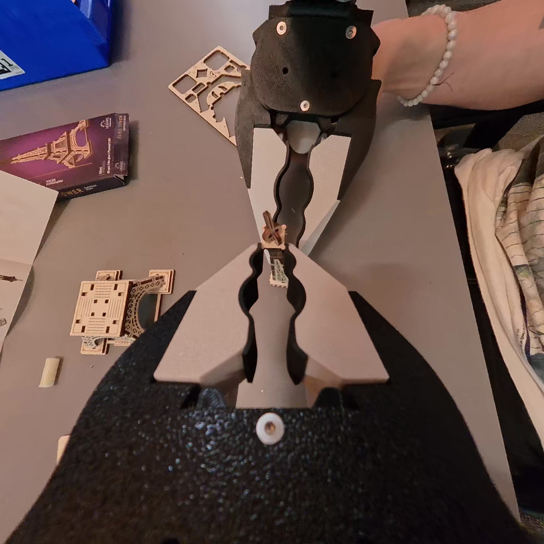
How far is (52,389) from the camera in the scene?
21.9cm

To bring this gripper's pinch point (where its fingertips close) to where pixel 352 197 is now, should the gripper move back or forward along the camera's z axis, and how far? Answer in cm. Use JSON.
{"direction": "forward", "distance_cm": 8.2}

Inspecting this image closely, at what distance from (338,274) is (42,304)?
0.310 meters

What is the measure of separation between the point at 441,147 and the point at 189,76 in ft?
1.144

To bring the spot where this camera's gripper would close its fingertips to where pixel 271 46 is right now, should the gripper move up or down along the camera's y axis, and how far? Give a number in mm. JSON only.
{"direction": "up", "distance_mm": 122}

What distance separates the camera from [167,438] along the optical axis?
4.8cm

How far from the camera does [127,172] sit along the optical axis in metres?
0.258

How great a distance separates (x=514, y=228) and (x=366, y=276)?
169 mm

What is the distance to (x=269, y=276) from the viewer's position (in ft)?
0.734

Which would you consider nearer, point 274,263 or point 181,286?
point 274,263

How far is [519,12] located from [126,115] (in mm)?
397

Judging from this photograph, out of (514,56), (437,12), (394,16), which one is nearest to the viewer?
(437,12)

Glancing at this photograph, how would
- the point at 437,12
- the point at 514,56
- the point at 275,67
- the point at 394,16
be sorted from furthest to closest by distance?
1. the point at 394,16
2. the point at 514,56
3. the point at 437,12
4. the point at 275,67

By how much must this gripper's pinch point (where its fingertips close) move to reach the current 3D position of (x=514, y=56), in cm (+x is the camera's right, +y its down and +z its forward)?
(21.8, -17.9, 5.2)

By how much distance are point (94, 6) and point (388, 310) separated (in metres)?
0.493

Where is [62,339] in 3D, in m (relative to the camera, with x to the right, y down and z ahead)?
(-0.212, 0.069, 0.231)

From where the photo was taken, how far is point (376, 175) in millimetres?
238

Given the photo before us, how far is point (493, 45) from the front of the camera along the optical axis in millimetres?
200

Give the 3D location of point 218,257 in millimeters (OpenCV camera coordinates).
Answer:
(-55, -15, 235)

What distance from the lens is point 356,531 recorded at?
1.48 inches

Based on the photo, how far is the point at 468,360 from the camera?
18.8 centimetres

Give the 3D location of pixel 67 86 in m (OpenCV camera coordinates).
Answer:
(-0.288, -0.261, 0.321)

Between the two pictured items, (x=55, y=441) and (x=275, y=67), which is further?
(x=55, y=441)

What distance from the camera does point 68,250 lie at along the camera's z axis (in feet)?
0.839

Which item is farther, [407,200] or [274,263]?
[407,200]

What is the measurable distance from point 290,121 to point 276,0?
303 mm

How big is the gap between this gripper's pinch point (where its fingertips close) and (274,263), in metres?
0.020
